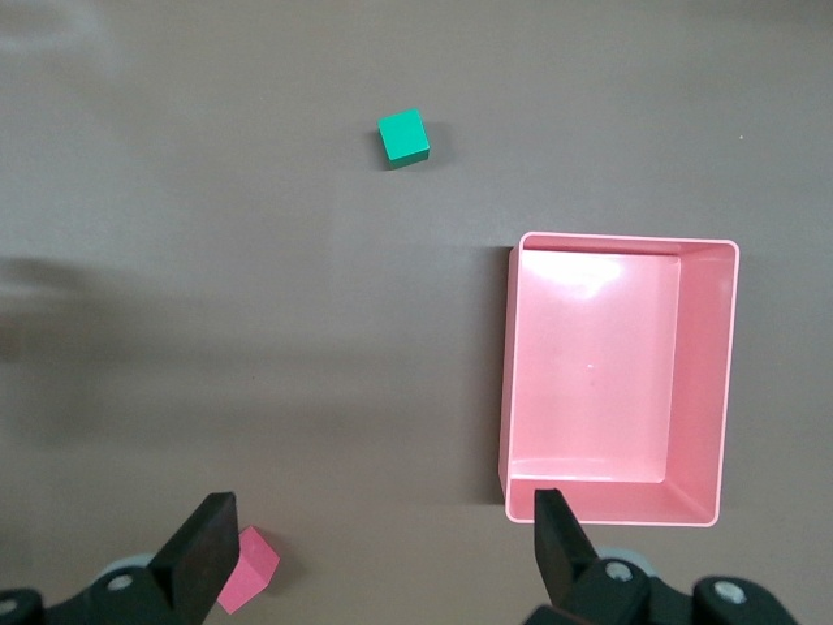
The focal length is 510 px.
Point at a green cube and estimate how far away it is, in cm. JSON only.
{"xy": [404, 130], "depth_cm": 58.4}
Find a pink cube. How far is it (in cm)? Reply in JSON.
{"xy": [258, 560], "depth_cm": 62.0}
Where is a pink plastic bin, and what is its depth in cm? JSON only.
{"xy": [620, 322], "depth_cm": 64.6}
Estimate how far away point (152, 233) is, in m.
0.633
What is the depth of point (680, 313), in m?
0.644
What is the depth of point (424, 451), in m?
0.655
